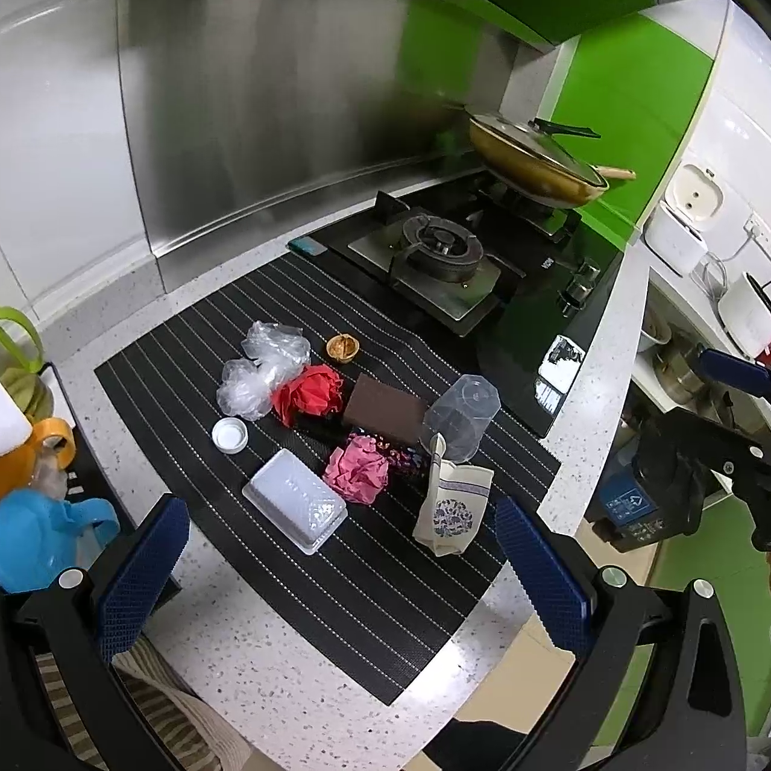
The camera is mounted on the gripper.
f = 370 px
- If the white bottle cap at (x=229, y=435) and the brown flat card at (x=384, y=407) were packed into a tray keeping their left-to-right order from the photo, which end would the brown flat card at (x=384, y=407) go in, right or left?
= right
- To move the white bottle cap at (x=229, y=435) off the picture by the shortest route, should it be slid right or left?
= left
